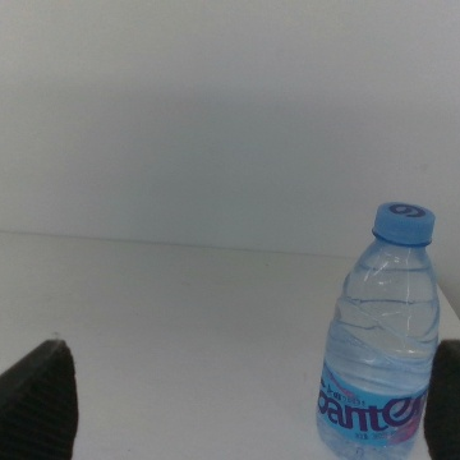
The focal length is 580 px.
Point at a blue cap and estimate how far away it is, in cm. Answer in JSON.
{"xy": [405, 221], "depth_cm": 31.2}
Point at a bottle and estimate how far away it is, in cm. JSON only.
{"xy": [382, 332], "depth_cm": 32.9}
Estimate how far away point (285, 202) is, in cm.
63.4
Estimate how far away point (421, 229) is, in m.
0.31
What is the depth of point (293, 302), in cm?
55.6
